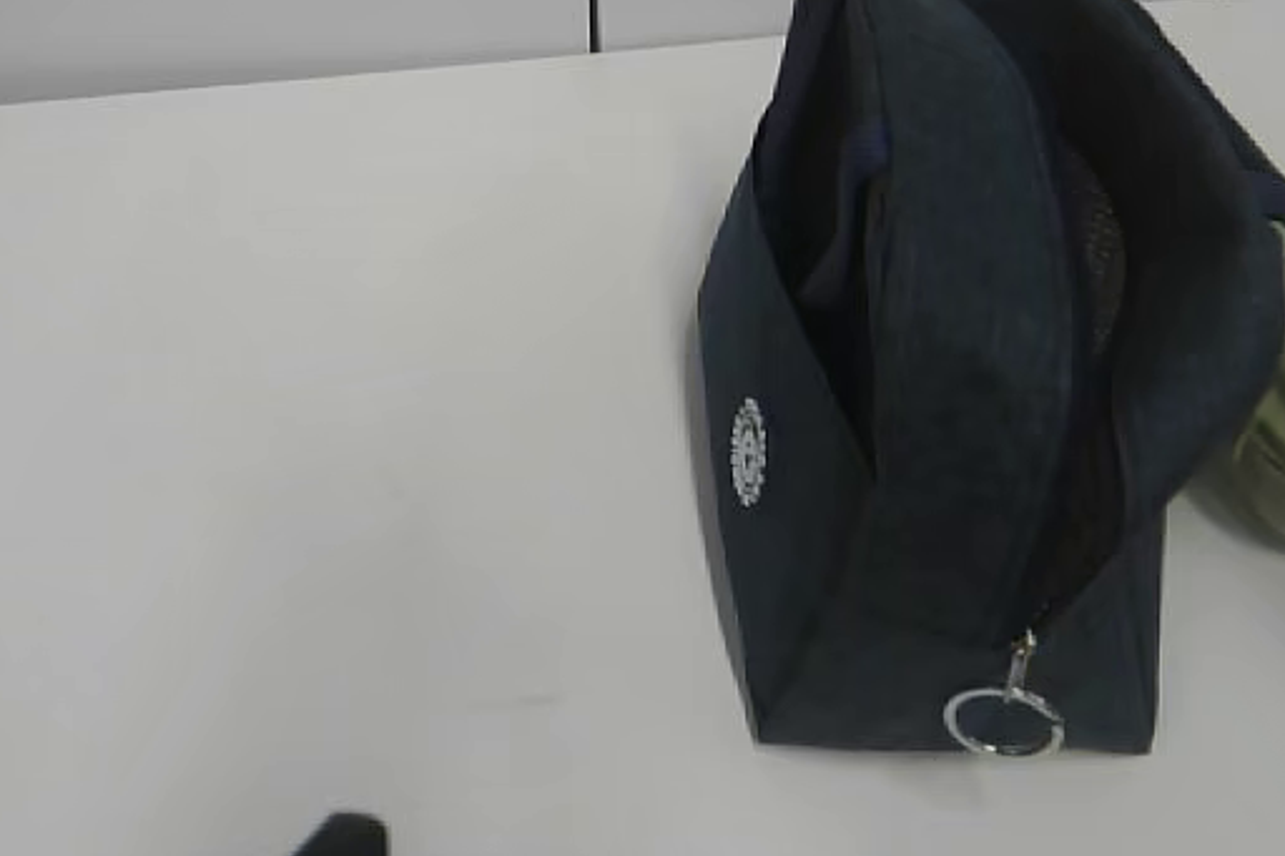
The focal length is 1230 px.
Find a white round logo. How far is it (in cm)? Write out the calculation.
Pixel: (749, 440)
Edges: (749, 397), (749, 505)
Span in the image = 505 - 397 = 108 px
True span: about 3.4 cm
Distance from the camera = focal length * true span / span in the image = 1230 * 3.4 / 108 = 38.7 cm
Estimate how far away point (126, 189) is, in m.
0.65
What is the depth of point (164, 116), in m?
0.70
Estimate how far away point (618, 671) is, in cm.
40.6
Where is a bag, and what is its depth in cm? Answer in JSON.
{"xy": [995, 307], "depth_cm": 29.5}
